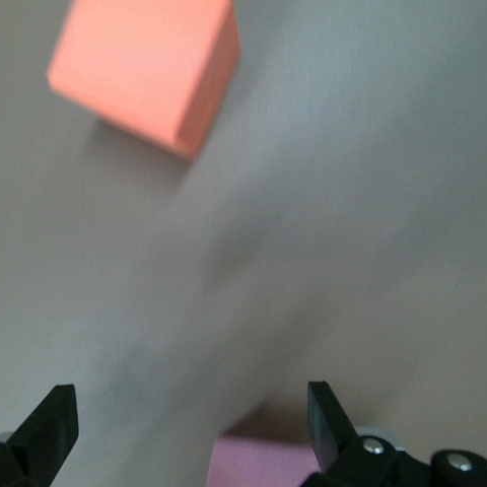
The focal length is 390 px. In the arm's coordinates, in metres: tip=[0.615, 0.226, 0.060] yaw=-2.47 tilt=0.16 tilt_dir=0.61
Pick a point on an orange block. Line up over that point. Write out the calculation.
Orange block: pixel (150, 65)
Spot straight below the gripper: (216, 337)
Error right in the image ≈ -0.017 m
Error up in the image ≈ 0.132 m
Image right, in the arm's axes = (cos(yaw), sin(yaw)) = (cos(-2.47), sin(-2.47)) = (-0.783, -0.622)
Image up, in the arm's axes = (-sin(yaw), cos(yaw)) = (0.622, -0.783)
Move = error right * image right + error up * image up = -0.017 * (-0.783, -0.622) + 0.132 * (0.622, -0.783) = (0.095, -0.093) m
Goal = tip + move = (0.615, 0.226) + (0.095, -0.093) = (0.710, 0.133) m
Length of the move = sqrt(0.095^2 + (-0.093)^2) = 0.133 m
Lined up already (within 0.02 m)? 0.133 >= 0.02, so no
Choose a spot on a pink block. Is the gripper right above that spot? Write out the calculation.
Pink block: pixel (242, 462)
Spot straight below the gripper: (216, 337)
Error right in the image ≈ 0.016 m
Error up in the image ≈ -0.069 m
Image right, in the arm's axes = (cos(yaw), sin(yaw)) = (cos(-2.47), sin(-2.47)) = (-0.783, -0.622)
Image up, in the arm's axes = (-sin(yaw), cos(yaw)) = (0.622, -0.783)
Move = error right * image right + error up * image up = 0.016 * (-0.783, -0.622) + (-0.069) * (0.622, -0.783) = (-0.055, 0.044) m
Goal = tip + move = (0.615, 0.226) + (-0.055, 0.044) = (0.560, 0.270) m
Length of the move = sqrt((-0.055)^2 + 0.044^2) = 0.070 m
Lined up (within 0.02 m)? 0.070 >= 0.02, so no
